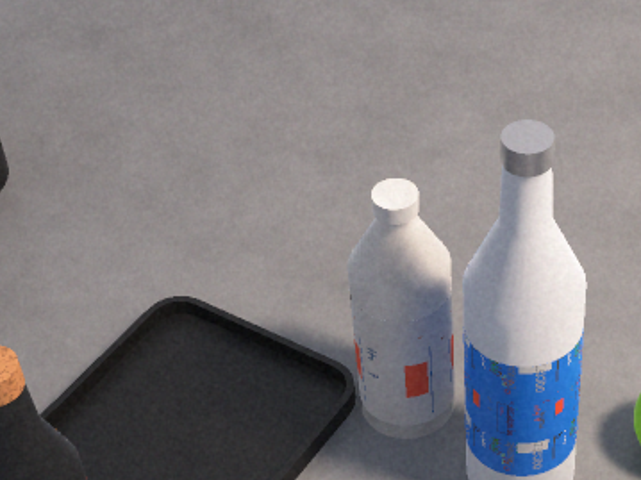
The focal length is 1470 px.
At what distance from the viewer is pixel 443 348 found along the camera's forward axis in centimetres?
100.3

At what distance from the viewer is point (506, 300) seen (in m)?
0.865

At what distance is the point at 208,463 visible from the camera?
104.6cm

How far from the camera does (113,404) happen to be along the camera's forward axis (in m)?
1.094

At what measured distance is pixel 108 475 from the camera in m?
1.046

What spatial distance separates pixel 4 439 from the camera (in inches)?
33.00

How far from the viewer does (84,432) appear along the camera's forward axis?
1.077 metres

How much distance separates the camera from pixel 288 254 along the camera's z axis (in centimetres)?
119.8
